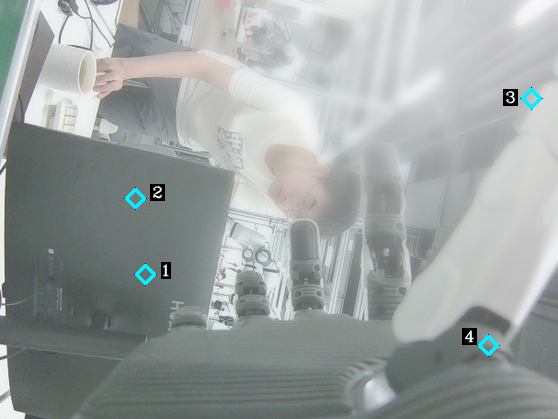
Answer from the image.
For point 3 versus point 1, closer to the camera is point 3.
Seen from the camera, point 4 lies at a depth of 73 mm.
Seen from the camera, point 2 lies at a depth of 604 mm.
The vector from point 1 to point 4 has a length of 622 mm.
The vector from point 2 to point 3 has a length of 574 mm.
